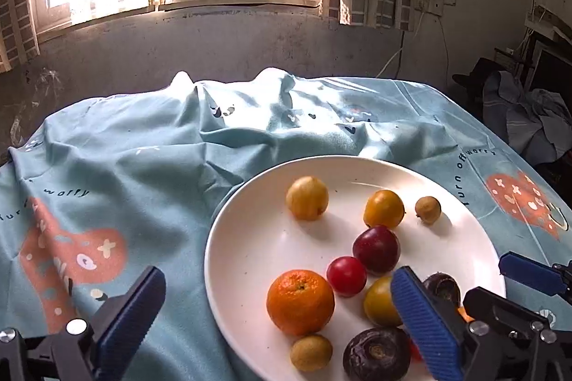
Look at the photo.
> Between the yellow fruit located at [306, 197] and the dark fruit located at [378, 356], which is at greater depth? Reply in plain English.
As for the yellow fruit located at [306, 197] and the dark fruit located at [378, 356], the farther away is the yellow fruit.
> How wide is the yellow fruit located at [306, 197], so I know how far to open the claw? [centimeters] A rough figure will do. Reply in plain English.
The yellow fruit located at [306, 197] measures 4cm across.
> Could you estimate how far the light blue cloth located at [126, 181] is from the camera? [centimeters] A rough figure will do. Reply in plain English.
Measured from the camera, the light blue cloth located at [126, 181] is 25cm away.
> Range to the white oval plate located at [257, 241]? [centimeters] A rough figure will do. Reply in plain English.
The white oval plate located at [257, 241] lies at roughly 24cm from the camera.
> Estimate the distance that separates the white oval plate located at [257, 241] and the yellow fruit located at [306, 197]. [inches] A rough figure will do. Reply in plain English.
The yellow fruit located at [306, 197] lies at a distance from the white oval plate located at [257, 241] of about 2in.
